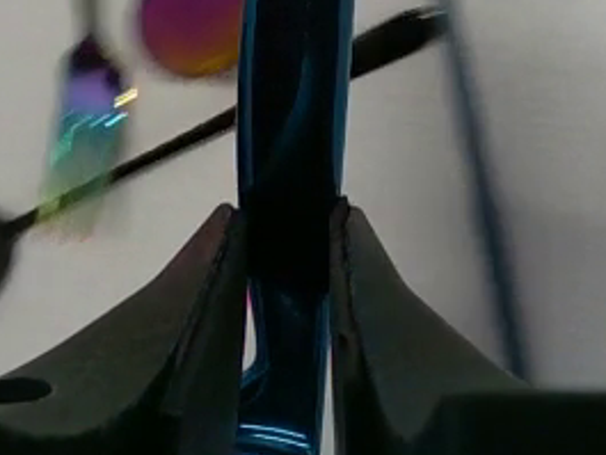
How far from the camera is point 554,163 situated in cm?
23.6

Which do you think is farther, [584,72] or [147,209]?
[147,209]

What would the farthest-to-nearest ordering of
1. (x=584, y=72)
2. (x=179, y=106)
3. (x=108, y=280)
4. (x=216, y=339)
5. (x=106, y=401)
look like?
(x=108, y=280) → (x=179, y=106) → (x=584, y=72) → (x=216, y=339) → (x=106, y=401)

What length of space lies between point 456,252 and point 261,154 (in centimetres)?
12.2

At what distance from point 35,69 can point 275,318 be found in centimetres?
16.8

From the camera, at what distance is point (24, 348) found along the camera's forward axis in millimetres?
313

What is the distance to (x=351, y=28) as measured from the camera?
0.144 m

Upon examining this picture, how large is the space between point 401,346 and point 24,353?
0.817ft

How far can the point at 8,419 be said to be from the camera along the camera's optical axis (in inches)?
2.58

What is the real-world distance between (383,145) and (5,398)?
0.613 ft

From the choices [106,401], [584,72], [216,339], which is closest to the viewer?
[106,401]

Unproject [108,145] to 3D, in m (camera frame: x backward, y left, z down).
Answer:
(-0.279, 0.060, -0.026)

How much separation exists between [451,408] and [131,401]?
0.140 feet

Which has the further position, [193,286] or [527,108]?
[527,108]

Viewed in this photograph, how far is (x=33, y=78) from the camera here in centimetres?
28.4

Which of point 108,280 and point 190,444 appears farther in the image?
point 108,280

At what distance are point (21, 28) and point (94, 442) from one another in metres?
0.254

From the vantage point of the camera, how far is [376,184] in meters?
0.254

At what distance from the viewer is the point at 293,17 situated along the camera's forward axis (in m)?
0.138

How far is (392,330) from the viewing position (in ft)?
0.307

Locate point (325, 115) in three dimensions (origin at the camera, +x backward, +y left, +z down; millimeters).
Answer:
(-141, -4, -18)

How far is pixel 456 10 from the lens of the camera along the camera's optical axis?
0.234 meters

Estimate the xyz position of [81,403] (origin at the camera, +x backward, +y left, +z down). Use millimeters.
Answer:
(-72, 17, 14)
